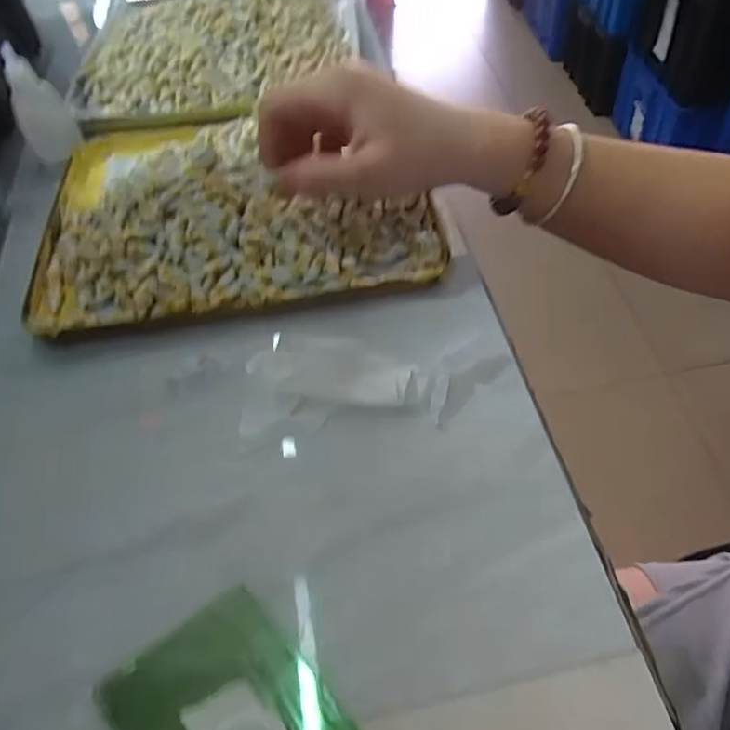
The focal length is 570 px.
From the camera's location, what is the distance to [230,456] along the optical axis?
0.910 ft

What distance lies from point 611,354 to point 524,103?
1.24 m

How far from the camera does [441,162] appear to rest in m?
0.31

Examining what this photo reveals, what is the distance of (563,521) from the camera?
9.29 inches

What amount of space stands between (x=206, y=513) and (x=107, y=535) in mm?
45

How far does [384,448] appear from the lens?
10.62 inches

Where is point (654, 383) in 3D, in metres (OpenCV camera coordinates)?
(0.659, 0.043, 1.235)

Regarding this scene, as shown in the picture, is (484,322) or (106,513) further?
(484,322)

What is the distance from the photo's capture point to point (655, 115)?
1.55 metres

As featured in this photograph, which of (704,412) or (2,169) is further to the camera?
(704,412)

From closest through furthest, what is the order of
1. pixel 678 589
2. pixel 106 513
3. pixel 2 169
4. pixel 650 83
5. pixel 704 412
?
pixel 106 513 → pixel 678 589 → pixel 2 169 → pixel 704 412 → pixel 650 83

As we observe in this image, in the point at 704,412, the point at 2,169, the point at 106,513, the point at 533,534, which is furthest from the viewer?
the point at 704,412

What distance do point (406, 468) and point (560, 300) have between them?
1057 mm

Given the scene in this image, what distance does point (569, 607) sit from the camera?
21.3 centimetres

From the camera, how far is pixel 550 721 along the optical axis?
19.2 centimetres

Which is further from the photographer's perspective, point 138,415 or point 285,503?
point 138,415

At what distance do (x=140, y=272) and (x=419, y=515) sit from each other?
8.66 inches

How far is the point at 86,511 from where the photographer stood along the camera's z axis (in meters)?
0.27

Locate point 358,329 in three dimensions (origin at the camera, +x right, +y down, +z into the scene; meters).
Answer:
(-0.003, -0.019, 0.318)

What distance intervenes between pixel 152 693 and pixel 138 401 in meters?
0.15

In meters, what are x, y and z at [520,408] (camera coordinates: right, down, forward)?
(0.079, 0.023, 0.280)

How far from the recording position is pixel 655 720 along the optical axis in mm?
188

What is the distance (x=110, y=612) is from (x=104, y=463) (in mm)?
78
